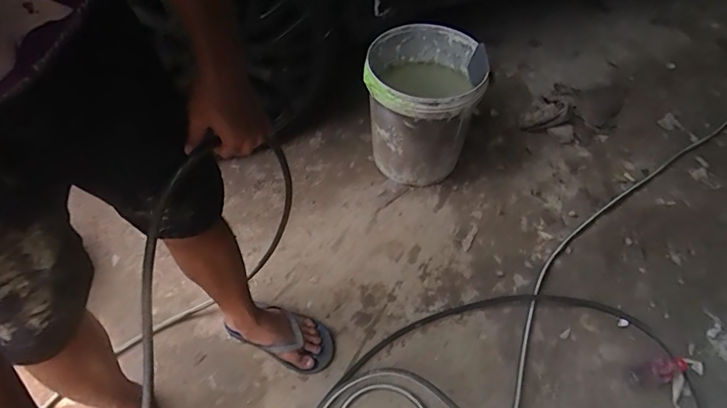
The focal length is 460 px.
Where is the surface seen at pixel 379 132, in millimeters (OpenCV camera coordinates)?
(47, -205, 1321)

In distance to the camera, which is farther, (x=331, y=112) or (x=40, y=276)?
(x=331, y=112)

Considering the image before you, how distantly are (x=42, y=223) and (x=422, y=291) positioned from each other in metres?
0.875

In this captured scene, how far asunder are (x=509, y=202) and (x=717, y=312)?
0.576 metres

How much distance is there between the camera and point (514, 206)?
1371 mm

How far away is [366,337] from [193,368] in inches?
16.90

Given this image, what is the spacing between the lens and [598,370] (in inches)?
42.46

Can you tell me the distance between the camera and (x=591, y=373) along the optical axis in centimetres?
107.8

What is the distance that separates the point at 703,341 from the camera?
1.103 meters

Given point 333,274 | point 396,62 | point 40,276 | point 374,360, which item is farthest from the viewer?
point 396,62

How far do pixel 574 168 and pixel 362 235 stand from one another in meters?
0.714

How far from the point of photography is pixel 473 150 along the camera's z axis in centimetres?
152.1

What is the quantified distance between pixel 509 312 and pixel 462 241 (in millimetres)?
235

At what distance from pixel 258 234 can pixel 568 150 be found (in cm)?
103.1

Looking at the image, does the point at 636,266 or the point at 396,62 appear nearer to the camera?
the point at 636,266

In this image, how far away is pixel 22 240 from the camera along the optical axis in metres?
0.551

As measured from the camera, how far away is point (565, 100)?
1591mm

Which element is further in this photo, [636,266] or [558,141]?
[558,141]

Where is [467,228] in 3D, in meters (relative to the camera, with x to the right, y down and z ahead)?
(0.302, 0.072, 1.332)

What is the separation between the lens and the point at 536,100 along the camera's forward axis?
1.682m

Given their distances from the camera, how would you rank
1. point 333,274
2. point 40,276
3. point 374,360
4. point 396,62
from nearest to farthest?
point 40,276 < point 374,360 < point 333,274 < point 396,62

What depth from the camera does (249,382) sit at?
1.086 metres

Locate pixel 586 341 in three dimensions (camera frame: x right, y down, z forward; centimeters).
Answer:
(54.4, 33.5, 111.9)
